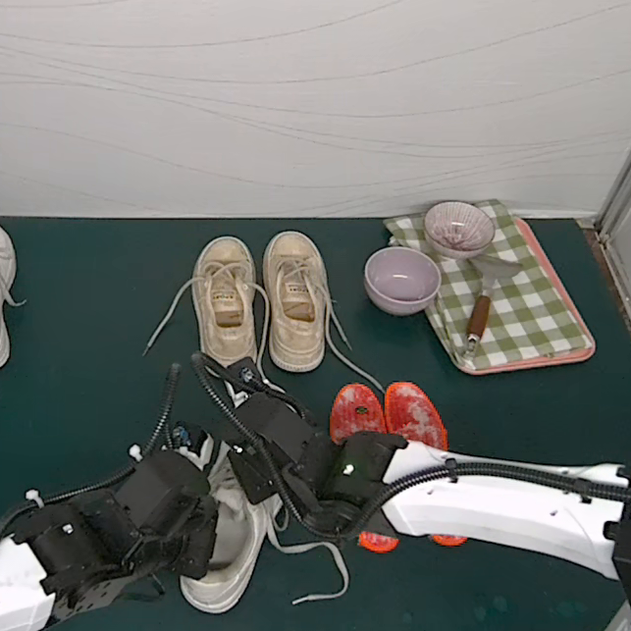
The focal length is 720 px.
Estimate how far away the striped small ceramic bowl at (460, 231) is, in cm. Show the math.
Actual span ≈ 11.7 cm
Edges: (423, 231), (496, 231)
Span in pixels = 496 - 423 = 73 px
Distance from the camera = focal length × actual span / span in pixels = 720 × 11.7 / 73 = 115.4 cm
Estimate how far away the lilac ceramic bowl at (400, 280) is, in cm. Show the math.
Actual span ≈ 12.5 cm
Edges: (359, 280), (442, 280)
Span in pixels = 442 - 359 = 83 px
Distance from the camera = focal length × actual span / span in pixels = 720 × 12.5 / 83 = 108.4 cm
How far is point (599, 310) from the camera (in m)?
1.127
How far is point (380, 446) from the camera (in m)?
0.619
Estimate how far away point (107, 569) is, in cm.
57.0
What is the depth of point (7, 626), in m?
0.526
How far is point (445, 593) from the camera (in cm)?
84.2
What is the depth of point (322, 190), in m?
1.225
